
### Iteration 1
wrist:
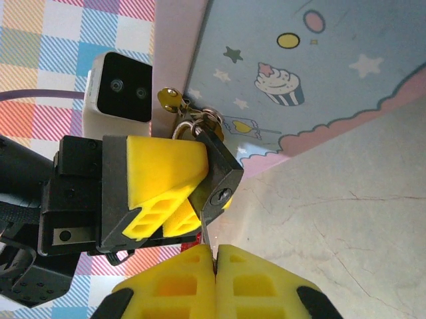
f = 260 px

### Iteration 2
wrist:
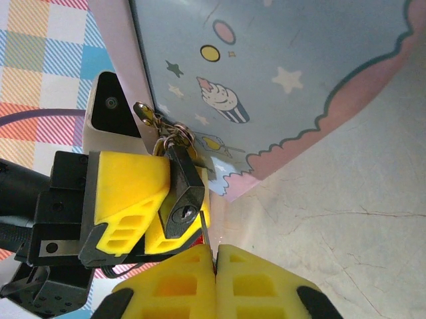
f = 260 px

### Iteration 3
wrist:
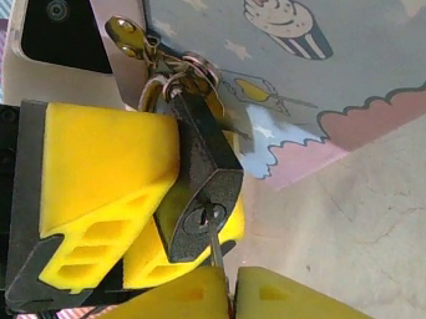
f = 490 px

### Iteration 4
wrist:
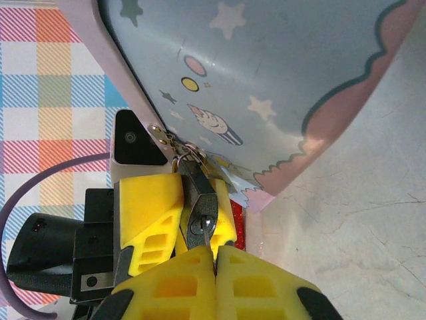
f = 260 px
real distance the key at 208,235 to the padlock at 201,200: 2.1 cm
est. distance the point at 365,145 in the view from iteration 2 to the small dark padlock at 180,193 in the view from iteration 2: 11.6 cm
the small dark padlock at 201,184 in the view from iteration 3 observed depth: 11.8 cm
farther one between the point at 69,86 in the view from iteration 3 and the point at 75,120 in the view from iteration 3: The point at 69,86 in the view from iteration 3
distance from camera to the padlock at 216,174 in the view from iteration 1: 11.3 cm
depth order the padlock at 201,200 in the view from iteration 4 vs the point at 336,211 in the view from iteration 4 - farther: The point at 336,211 in the view from iteration 4
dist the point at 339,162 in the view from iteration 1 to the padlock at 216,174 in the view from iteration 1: 9.9 cm
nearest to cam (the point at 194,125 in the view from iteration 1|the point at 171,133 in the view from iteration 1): The point at 194,125 in the view from iteration 1
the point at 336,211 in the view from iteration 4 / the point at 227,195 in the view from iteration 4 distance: 12.9 cm
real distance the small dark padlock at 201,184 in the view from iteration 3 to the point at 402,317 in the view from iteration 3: 13.7 cm
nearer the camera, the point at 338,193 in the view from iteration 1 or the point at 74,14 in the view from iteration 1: The point at 338,193 in the view from iteration 1
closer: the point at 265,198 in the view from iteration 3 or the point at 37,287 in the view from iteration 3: The point at 37,287 in the view from iteration 3
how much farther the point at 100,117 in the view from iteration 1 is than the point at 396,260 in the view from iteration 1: 5.5 cm
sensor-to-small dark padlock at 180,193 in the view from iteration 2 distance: 11.0 cm
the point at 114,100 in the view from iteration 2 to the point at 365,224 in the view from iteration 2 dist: 18.1 cm
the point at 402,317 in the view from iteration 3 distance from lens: 21.0 cm
